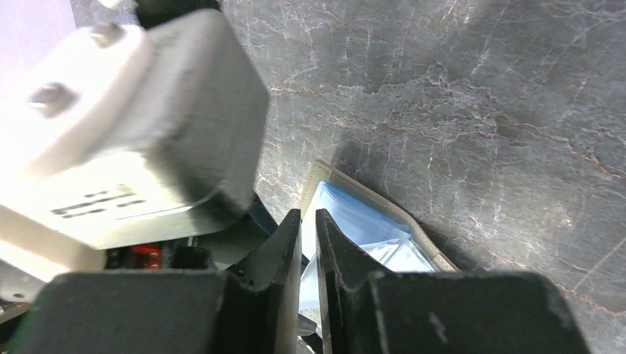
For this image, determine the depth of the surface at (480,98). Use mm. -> Around 151 mm
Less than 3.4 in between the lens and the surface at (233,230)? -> No
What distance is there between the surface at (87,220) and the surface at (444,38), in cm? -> Around 16.1 cm
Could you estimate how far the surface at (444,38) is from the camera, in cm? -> Around 15.3 cm
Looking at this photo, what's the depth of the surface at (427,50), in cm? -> Around 16.1 cm
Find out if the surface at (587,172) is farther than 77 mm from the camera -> Yes
